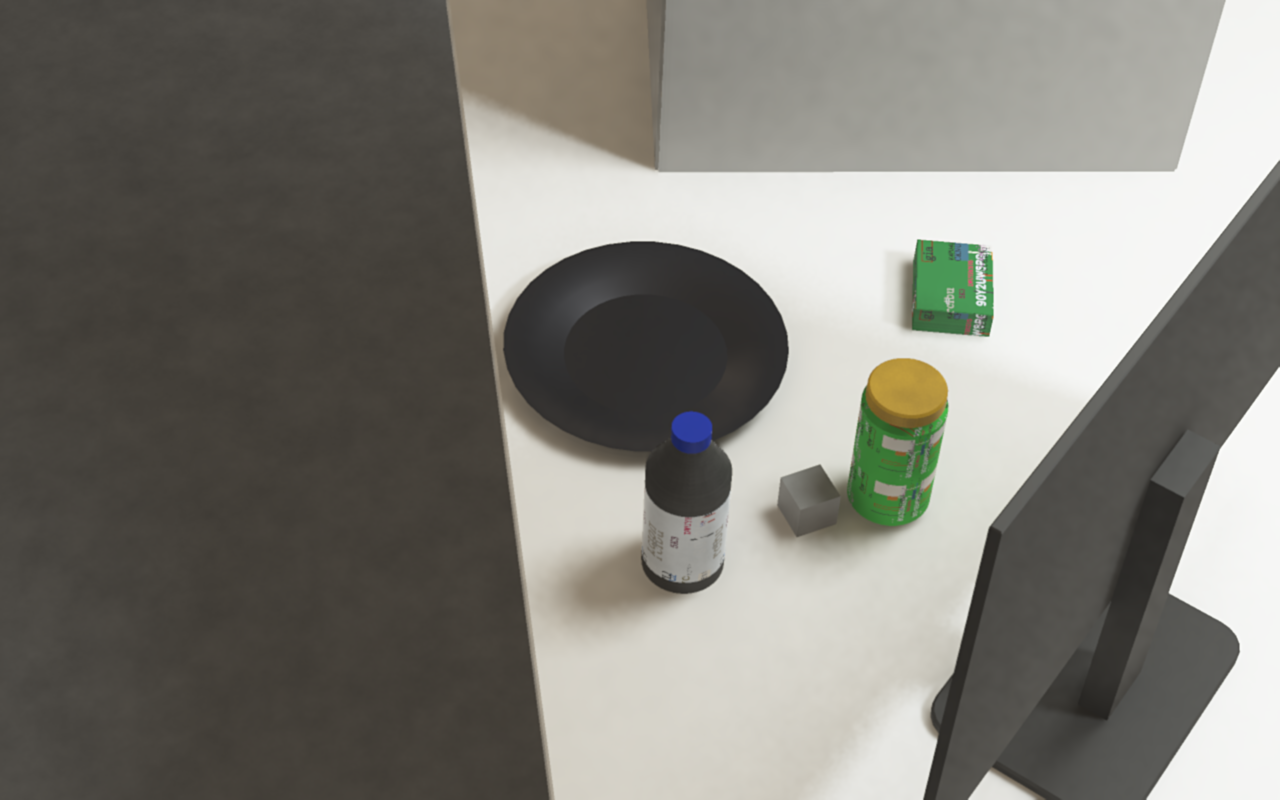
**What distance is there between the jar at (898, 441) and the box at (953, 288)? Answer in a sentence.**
The 3D distance between the jar at (898, 441) and the box at (953, 288) comes to 1 ft.

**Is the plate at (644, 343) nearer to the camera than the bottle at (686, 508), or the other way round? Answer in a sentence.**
Out of the bottle at (686, 508) and the plate at (644, 343), closest to the camera is the bottle.

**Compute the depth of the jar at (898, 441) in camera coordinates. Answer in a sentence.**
Seen from the camera, the jar at (898, 441) lies at a depth of 6 ft.

